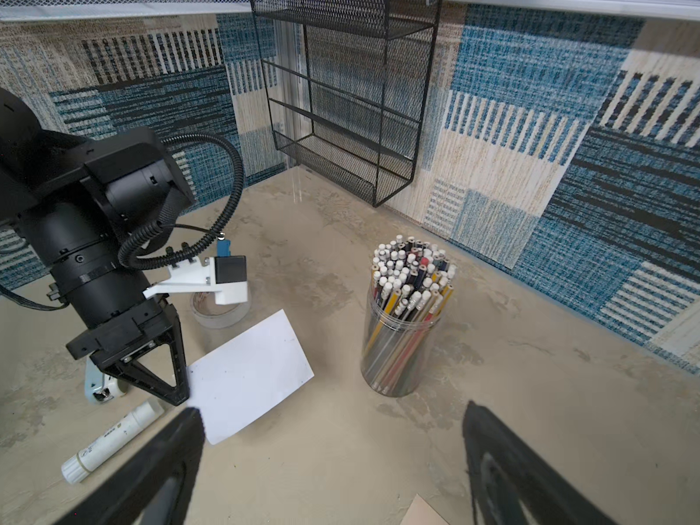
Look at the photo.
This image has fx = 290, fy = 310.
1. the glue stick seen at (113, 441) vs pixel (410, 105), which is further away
Pixel (410, 105), it's more distant.
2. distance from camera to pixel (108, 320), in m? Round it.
0.23 m, roughly.
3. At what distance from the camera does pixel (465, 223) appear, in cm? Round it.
About 61 cm from the camera.
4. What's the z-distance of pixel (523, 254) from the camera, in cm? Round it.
That's 56 cm.
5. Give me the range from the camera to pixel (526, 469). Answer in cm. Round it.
I'd say 7 cm.
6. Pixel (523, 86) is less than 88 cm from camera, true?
Yes
